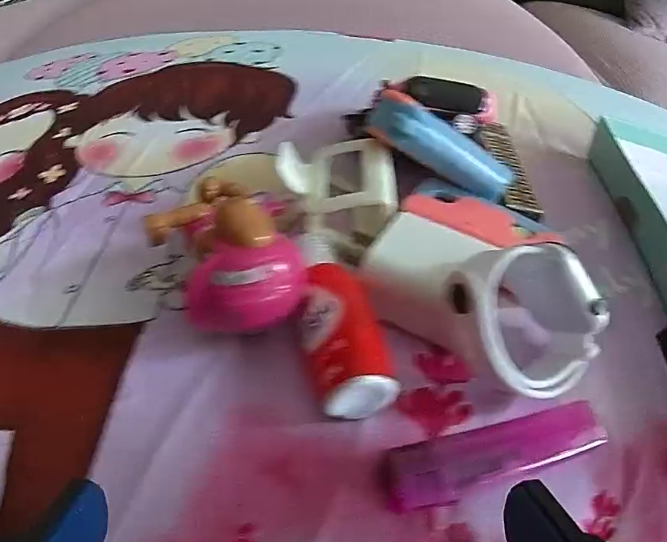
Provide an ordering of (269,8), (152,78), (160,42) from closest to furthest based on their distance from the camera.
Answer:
(152,78) < (160,42) < (269,8)

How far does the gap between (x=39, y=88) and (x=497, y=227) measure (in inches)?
13.54

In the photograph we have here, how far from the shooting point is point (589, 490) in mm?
128

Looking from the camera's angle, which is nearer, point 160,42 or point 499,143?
point 499,143

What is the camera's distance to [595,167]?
26.0 centimetres

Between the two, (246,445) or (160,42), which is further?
(160,42)

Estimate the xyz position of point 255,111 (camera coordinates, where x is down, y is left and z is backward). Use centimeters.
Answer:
(-9.6, 4.5, -26.8)

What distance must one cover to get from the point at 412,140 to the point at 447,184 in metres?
0.033

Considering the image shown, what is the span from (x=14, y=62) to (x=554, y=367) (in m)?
0.535

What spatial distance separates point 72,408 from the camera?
0.136m

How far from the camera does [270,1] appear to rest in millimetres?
494

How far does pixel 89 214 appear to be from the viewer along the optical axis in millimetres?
205

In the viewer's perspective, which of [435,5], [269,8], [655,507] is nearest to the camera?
[655,507]

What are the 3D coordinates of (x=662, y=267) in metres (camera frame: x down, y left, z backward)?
(-0.009, -0.159, -0.190)

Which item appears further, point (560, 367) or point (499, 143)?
point (499, 143)

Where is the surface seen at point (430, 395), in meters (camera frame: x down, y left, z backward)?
(0.041, -0.033, -0.151)

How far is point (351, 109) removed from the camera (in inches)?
10.83

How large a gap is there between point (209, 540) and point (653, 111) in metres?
0.496

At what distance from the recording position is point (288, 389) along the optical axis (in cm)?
14.9

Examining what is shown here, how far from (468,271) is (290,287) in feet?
0.180

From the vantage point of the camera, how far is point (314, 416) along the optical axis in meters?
0.143

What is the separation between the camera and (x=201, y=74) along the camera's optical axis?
0.306 metres
